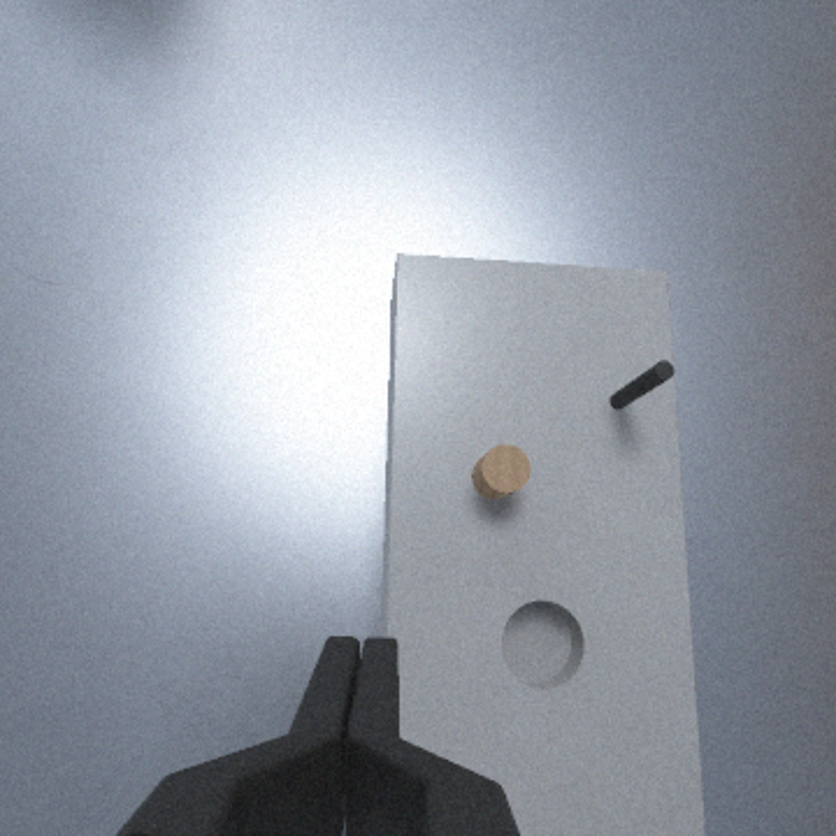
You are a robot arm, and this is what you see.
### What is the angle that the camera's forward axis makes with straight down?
14°

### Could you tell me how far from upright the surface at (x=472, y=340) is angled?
90°

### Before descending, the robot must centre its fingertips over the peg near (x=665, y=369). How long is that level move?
11 centimeters

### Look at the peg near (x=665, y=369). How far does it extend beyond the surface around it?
3 centimeters

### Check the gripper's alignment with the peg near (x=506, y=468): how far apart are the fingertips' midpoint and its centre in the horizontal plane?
6 centimeters

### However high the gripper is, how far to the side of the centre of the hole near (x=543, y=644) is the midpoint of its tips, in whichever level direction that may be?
5 centimeters

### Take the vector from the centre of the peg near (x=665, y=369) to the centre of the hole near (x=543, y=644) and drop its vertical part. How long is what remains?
8 centimeters

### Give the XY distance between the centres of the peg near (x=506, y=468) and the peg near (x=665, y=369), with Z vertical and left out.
5 centimeters

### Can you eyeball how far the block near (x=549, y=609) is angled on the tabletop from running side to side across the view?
89°

